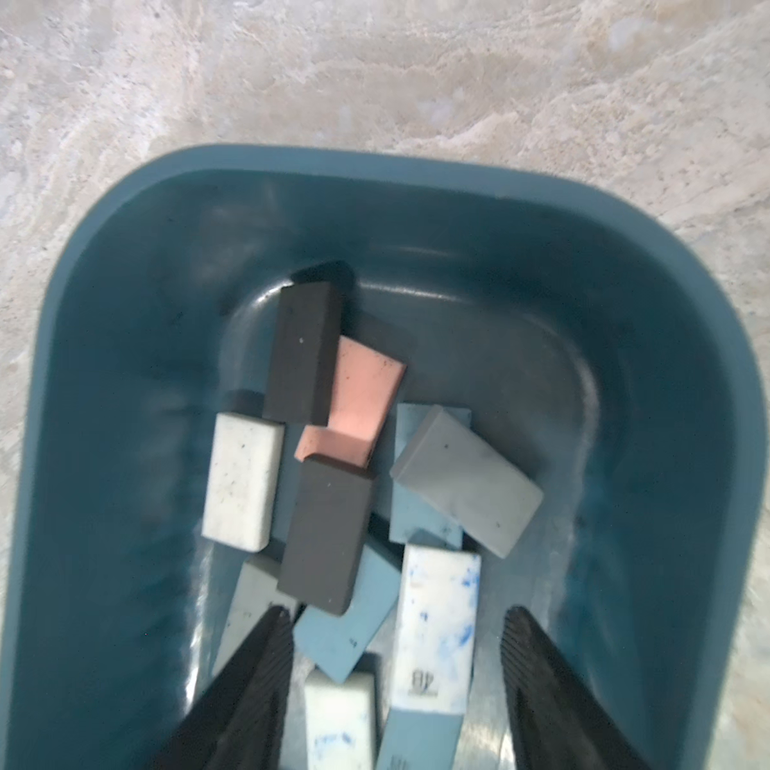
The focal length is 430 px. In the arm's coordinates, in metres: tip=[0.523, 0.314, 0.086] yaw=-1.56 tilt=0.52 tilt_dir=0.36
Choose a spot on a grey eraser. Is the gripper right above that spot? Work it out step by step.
Grey eraser: pixel (464, 496)
Where the gripper would land: (430, 556)
Offset right in the image ≈ 0.011 m
Offset up in the image ≈ 0.020 m
Image right, in the arm's axes = (cos(yaw), sin(yaw)) = (cos(-1.56), sin(-1.56)) = (0.011, -1.000)
Image up, in the arm's axes = (-sin(yaw), cos(yaw)) = (1.000, 0.011)
Move = offset right × image right + offset up × image up = 0.011 × (0.011, -1.000) + 0.020 × (1.000, 0.011) = (0.020, -0.011) m
Goal = tip + move = (0.523, 0.314) + (0.020, -0.011) = (0.543, 0.303) m
Distance to move = √(0.020² + (-0.011)²) = 0.023 m
Lined up (within 0.02 m)? 0.023 ≥ 0.02, so no
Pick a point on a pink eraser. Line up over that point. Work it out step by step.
Pink eraser: pixel (366, 394)
Where the gripper would land: (430, 556)
Offset right in the image ≈ -0.022 m
Offset up in the image ≈ 0.049 m
Image right, in the arm's axes = (cos(yaw), sin(yaw)) = (cos(-1.56), sin(-1.56)) = (0.011, -1.000)
Image up, in the arm's axes = (-sin(yaw), cos(yaw)) = (1.000, 0.011)
Move = offset right × image right + offset up × image up = -0.022 × (0.011, -1.000) + 0.049 × (1.000, 0.011) = (0.049, 0.023) m
Goal = tip + move = (0.523, 0.314) + (0.049, 0.023) = (0.572, 0.337) m
Distance to move = √(0.049² + 0.023²) = 0.054 m
Lined up before moving (within 0.02 m)? 0.054 ≥ 0.02, so no
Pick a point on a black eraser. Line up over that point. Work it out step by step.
Black eraser: pixel (308, 354)
Where the gripper would land: (430, 556)
Offset right in the image ≈ -0.040 m
Offset up in the image ≈ 0.061 m
Image right, in the arm's axes = (cos(yaw), sin(yaw)) = (cos(-1.56), sin(-1.56)) = (0.011, -1.000)
Image up, in the arm's axes = (-sin(yaw), cos(yaw)) = (1.000, 0.011)
Move = offset right × image right + offset up × image up = -0.040 × (0.011, -1.000) + 0.061 × (1.000, 0.011) = (0.061, 0.041) m
Goal = tip + move = (0.523, 0.314) + (0.061, 0.041) = (0.584, 0.355) m
Distance to move = √(0.061² + 0.041²) = 0.073 m
Lined up before moving (within 0.02 m)? 0.073 ≥ 0.02, so no
